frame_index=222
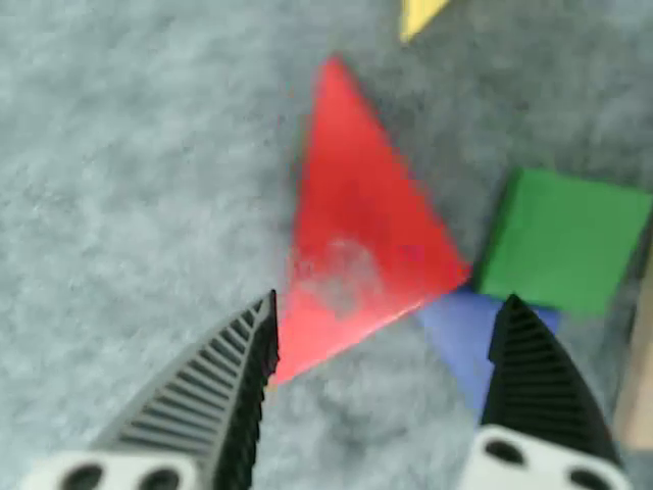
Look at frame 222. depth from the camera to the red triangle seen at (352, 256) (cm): 13.8
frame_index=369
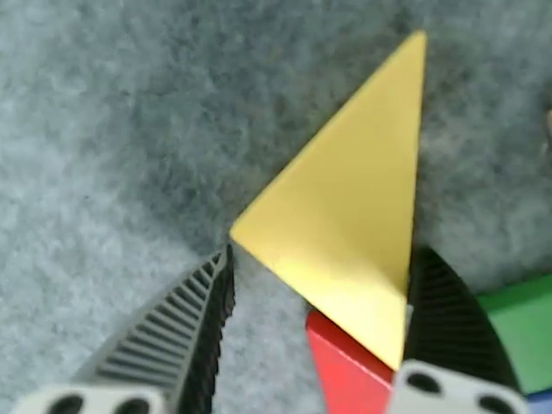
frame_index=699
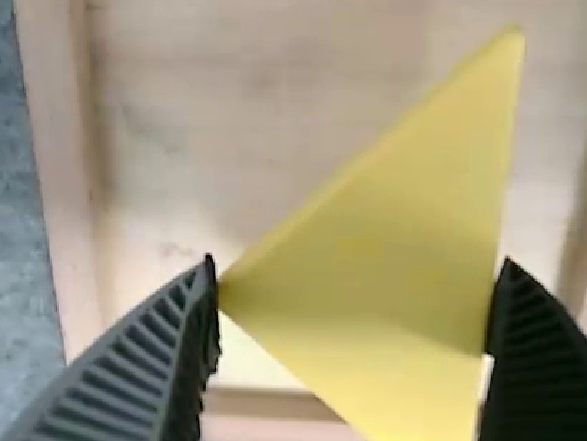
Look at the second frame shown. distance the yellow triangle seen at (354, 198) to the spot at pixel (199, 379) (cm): 6.0
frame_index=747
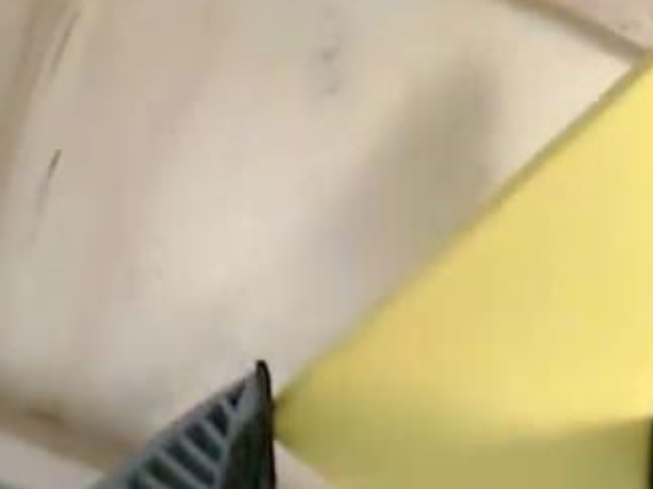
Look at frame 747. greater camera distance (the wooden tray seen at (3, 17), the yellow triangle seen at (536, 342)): wooden tray
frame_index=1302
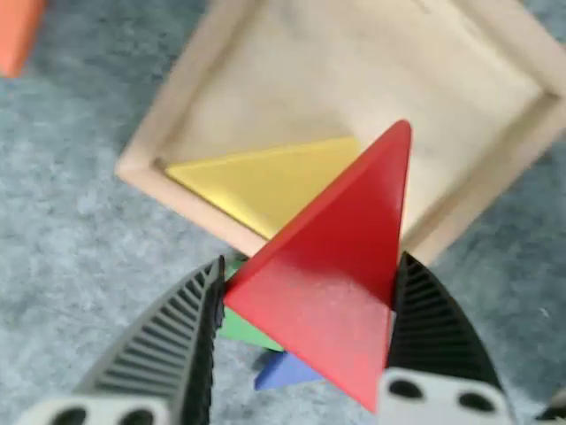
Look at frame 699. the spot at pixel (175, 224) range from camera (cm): 14.5
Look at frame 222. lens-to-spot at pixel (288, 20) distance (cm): 12.4
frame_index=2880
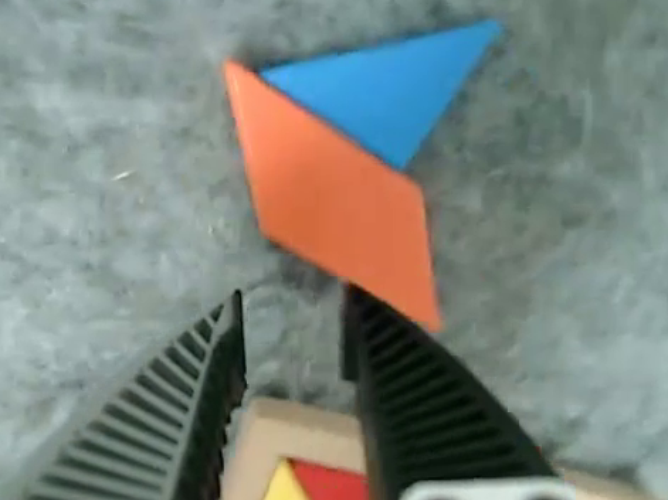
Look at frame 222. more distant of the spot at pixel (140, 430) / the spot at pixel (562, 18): spot at pixel (562, 18)
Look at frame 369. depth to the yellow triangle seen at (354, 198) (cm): 11.0
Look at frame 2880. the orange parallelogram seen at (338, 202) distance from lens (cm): 13.7
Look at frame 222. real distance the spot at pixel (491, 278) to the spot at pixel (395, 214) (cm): 3.4
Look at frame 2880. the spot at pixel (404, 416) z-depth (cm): 9.2
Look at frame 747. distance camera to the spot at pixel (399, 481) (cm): 11.7
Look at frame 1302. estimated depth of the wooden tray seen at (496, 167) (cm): 15.0
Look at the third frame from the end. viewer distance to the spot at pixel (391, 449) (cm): 11.6
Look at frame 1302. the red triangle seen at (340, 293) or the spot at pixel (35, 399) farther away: spot at pixel (35, 399)
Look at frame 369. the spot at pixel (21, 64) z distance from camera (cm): 11.2
